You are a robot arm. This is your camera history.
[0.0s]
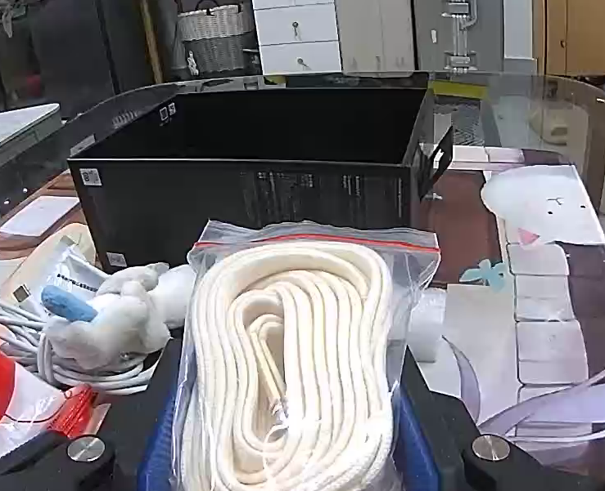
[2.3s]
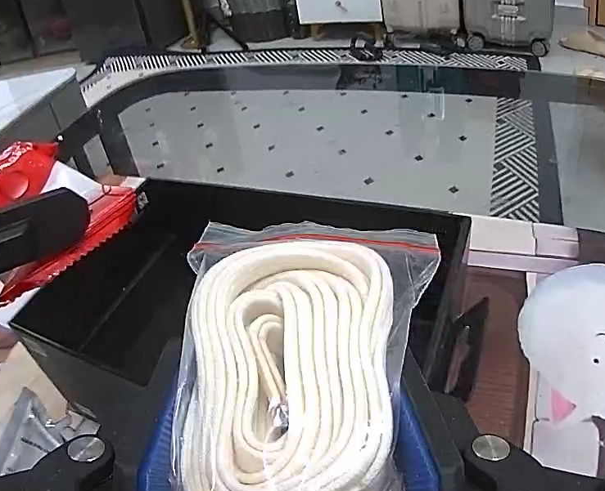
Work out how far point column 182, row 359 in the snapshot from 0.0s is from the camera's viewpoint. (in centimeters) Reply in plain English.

The camera's distance to point column 182, row 359 in the snapshot from 0.0s comes out to 11.0 centimeters.

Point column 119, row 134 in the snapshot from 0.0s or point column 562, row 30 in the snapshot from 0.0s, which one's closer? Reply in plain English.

Measured from the camera, the closer of point column 562, row 30 in the snapshot from 0.0s and point column 119, row 134 in the snapshot from 0.0s is point column 119, row 134 in the snapshot from 0.0s.

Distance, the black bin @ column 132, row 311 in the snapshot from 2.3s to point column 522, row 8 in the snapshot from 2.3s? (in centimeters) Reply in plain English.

In the real scene, the black bin @ column 132, row 311 in the snapshot from 2.3s and point column 522, row 8 in the snapshot from 2.3s are separated by 175.4 centimeters, point to point.

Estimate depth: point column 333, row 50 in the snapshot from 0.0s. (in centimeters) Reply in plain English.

The depth at point column 333, row 50 in the snapshot from 0.0s is 192.6 centimeters.

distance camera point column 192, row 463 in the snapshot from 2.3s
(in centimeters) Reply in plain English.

Point column 192, row 463 in the snapshot from 2.3s lies at roughly 9.8 centimeters from the camera.

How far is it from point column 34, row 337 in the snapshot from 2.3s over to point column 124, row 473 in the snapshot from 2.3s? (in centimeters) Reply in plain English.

The distance from point column 34, row 337 in the snapshot from 2.3s to point column 124, row 473 in the snapshot from 2.3s is 14.3 centimeters.

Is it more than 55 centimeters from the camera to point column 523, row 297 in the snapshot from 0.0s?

Nope.

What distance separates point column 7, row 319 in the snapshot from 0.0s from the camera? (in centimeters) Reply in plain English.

The distance between the lens and point column 7, row 319 in the snapshot from 0.0s is 19.3 centimeters.

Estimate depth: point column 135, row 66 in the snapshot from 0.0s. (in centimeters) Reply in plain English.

The camera's distance to point column 135, row 66 in the snapshot from 0.0s comes out to 226.7 centimeters.

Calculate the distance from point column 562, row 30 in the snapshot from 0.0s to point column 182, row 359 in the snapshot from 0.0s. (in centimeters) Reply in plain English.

A straight line from point column 562, row 30 in the snapshot from 0.0s to point column 182, row 359 in the snapshot from 0.0s would be 249.3 centimeters long.

